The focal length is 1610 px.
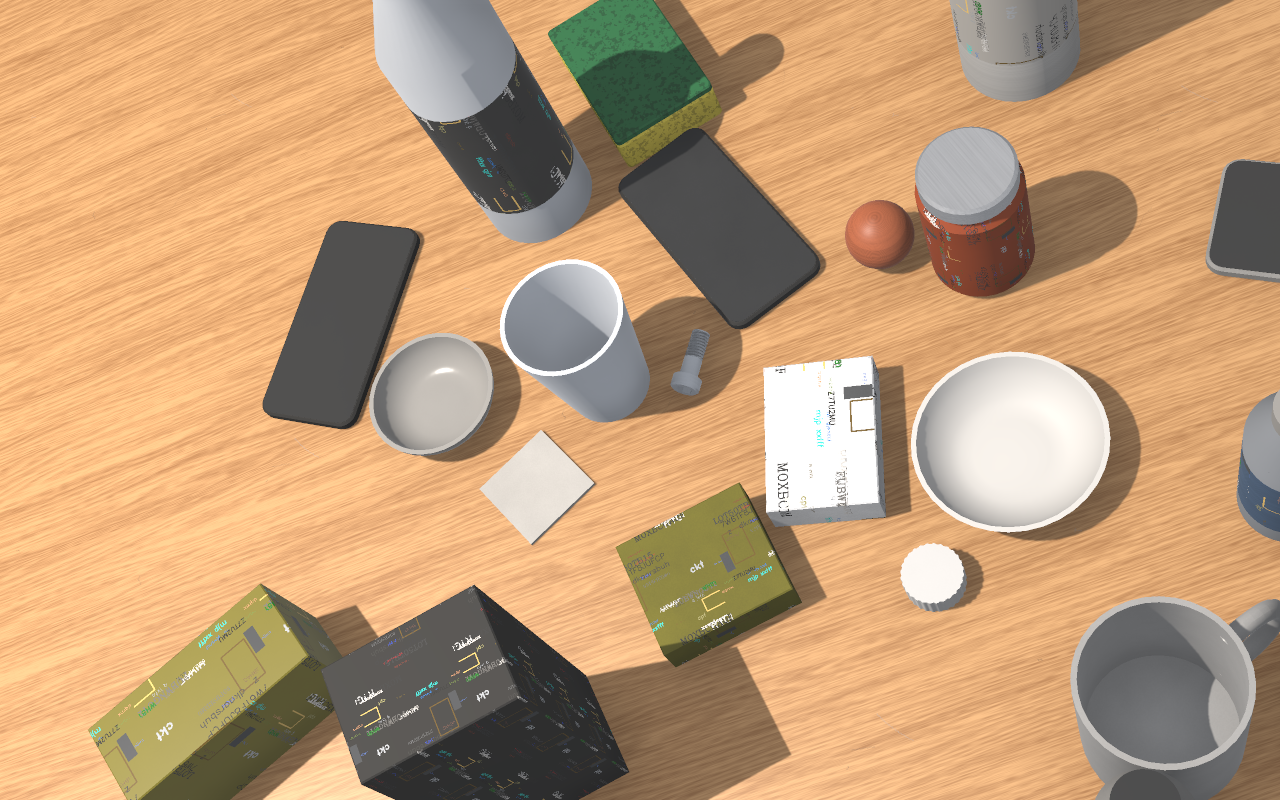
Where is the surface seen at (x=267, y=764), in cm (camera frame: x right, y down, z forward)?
(-22.9, 22.4, 99.2)

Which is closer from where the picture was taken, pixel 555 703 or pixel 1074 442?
pixel 555 703

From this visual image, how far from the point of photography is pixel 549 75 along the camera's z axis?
115.4 cm

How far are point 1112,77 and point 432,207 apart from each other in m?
0.465

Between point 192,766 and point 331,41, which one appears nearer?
point 192,766

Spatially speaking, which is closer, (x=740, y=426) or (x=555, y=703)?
(x=555, y=703)

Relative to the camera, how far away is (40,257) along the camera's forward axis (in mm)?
1223

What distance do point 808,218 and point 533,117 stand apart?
0.622 ft

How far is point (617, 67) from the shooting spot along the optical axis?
1.095 m

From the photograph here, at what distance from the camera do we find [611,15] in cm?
111.5

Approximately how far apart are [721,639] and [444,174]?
0.409m

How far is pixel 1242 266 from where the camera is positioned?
3.079ft

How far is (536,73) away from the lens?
1.158m

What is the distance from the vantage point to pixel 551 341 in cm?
101.2

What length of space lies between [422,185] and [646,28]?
194 mm

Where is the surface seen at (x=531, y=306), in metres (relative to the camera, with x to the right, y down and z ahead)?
(-0.066, -0.057, 0.984)

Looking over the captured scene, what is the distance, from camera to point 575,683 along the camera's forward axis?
91.5cm
